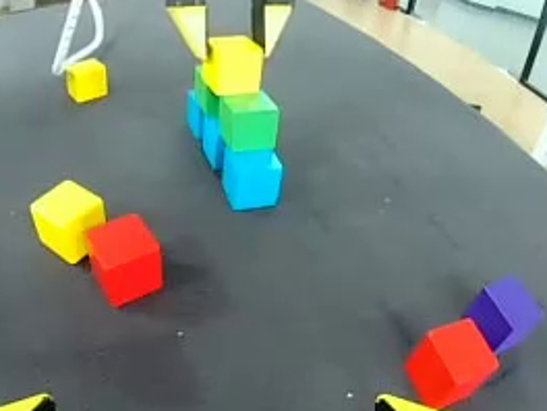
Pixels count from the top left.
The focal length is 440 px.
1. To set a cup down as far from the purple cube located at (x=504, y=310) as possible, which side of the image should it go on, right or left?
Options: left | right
left
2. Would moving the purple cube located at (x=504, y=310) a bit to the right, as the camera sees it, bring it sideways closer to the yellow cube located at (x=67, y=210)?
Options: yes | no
no
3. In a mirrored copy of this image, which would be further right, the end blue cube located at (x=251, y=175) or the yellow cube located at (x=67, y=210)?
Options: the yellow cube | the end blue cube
the yellow cube
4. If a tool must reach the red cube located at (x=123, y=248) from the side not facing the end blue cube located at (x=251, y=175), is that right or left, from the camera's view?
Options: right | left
left
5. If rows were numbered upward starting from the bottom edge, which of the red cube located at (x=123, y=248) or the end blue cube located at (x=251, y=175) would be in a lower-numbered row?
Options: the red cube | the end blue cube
the red cube
